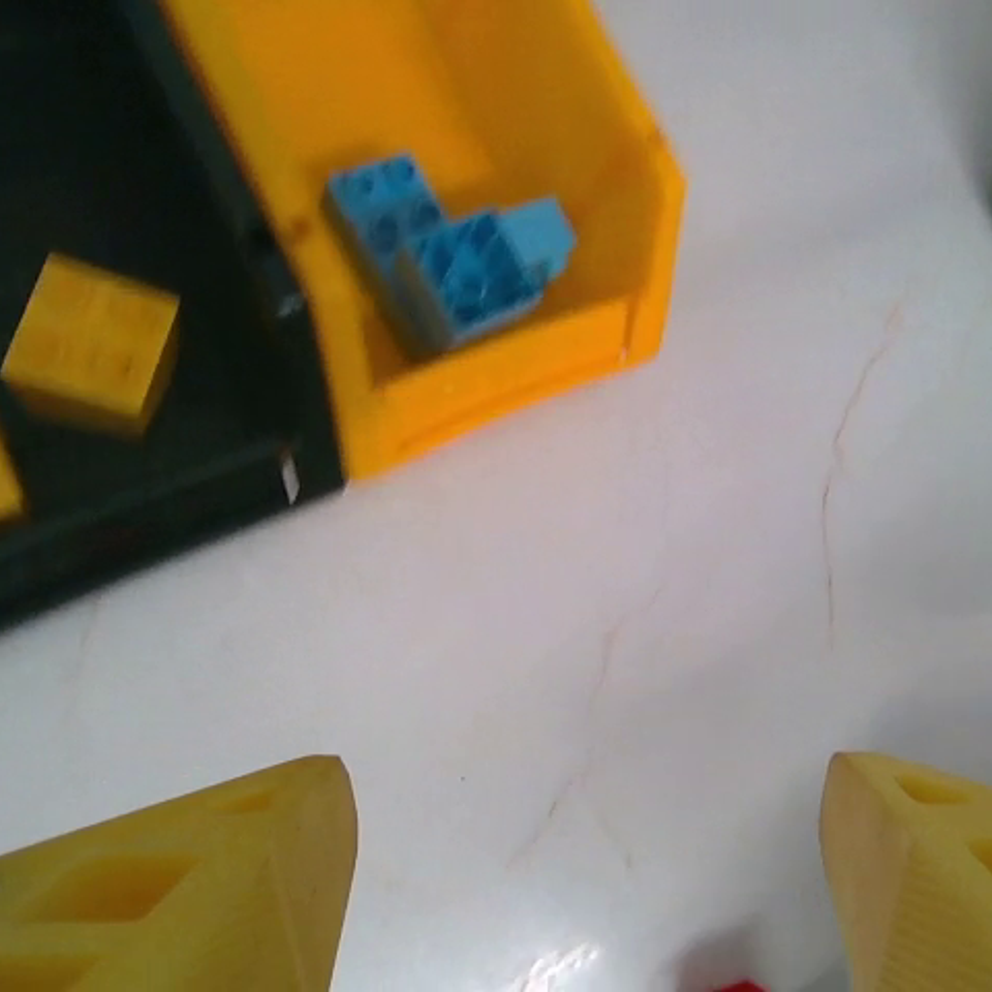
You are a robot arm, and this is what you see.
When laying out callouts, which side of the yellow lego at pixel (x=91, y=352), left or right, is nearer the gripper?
right
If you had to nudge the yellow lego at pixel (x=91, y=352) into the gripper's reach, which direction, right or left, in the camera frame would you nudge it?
right
